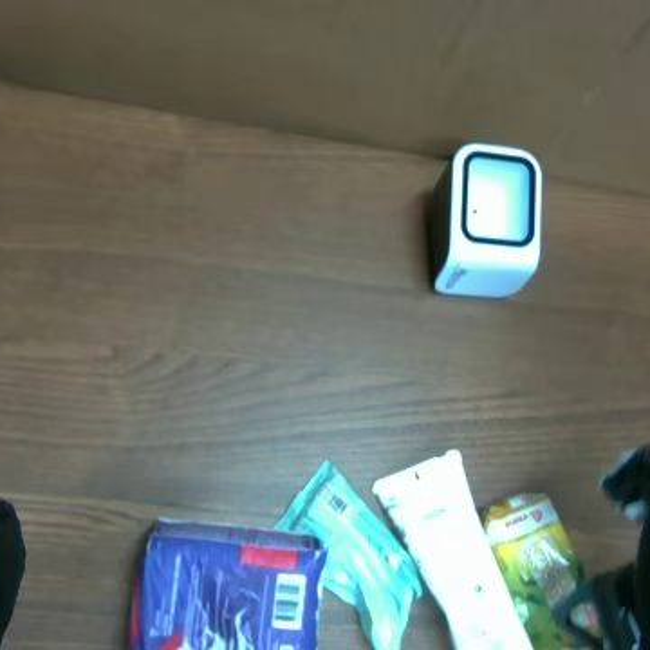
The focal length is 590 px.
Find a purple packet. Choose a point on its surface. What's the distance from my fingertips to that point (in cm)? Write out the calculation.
Where the fingertips would meet: pixel (314, 534), depth ≈ 9.5 cm
Purple packet: pixel (228, 596), depth ≈ 37.7 cm
Ahead = object depth - fingertip depth = 37.7 - 9.5 = 28.2 cm
Right of the fingertips ≈ -5.9 cm
Down from the fingertips ≈ 14.1 cm
Total distance = sqrt(ahead^2 + right^2 + down^2) = sqrt(28.2^2 + (-5.9)^2 + 14.1^2) = 32.1 cm
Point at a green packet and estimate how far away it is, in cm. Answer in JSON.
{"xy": [372, 571], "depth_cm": 43.5}
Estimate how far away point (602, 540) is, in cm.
51.3
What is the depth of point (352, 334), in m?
0.539
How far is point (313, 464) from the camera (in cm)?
48.7
